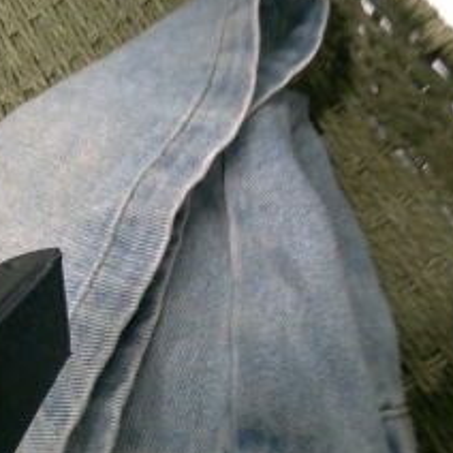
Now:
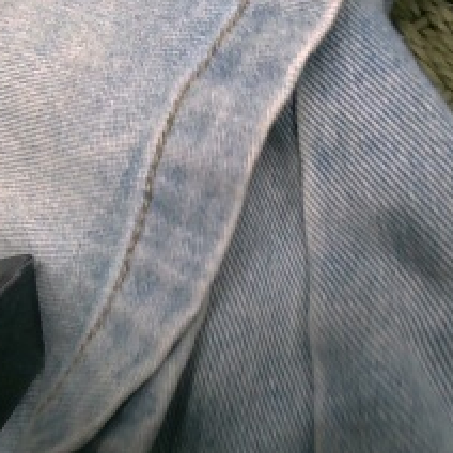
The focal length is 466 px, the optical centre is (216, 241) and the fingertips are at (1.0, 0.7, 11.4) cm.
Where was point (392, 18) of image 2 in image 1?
[307, 111]
